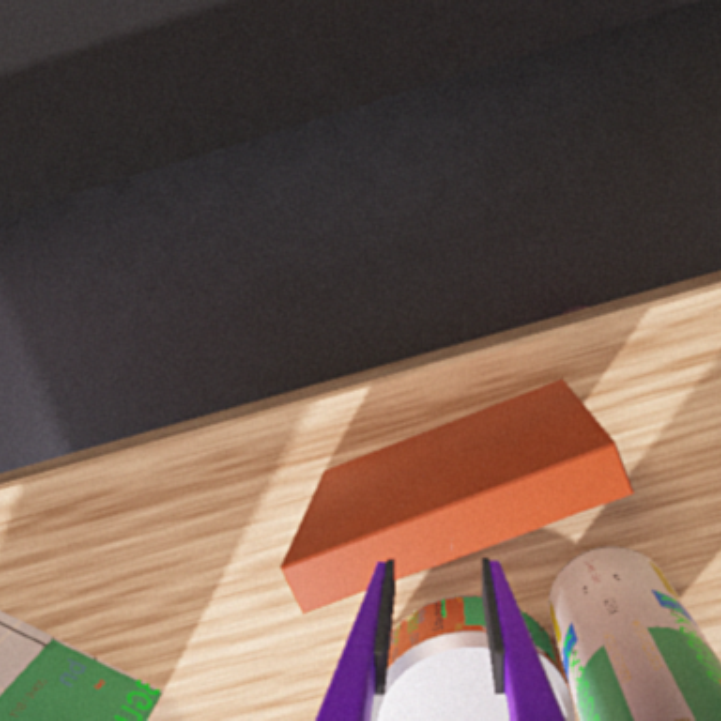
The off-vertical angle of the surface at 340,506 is 0°.
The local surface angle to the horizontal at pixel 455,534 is 0°.
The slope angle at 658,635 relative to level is 90°.
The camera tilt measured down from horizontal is 77°.
